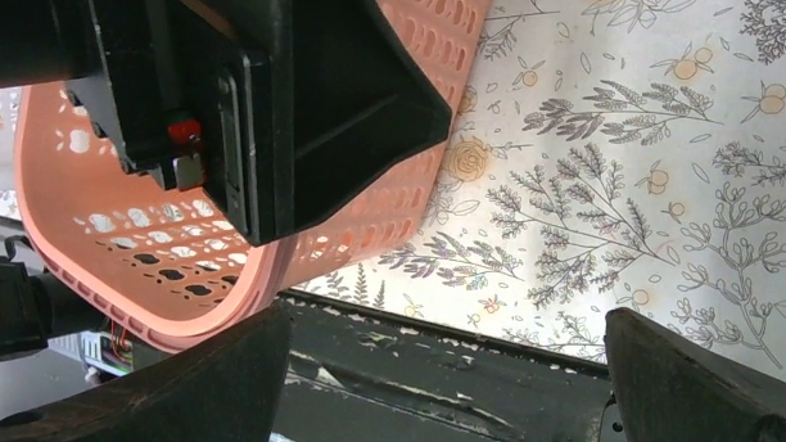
Projected onto the approach axis, the distance from the fingertips to the basket located at (x=136, y=243) comes to 12.6 centimetres.
The basket located at (x=136, y=243) lies to the gripper's left.
